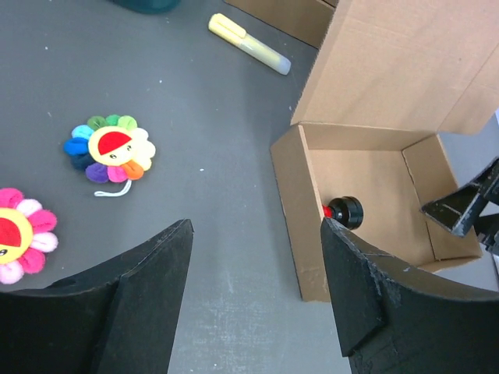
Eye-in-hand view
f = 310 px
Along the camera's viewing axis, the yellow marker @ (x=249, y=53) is three hundred ninety-four millimetres out.
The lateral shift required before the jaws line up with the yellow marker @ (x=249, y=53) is nine millimetres to the left.
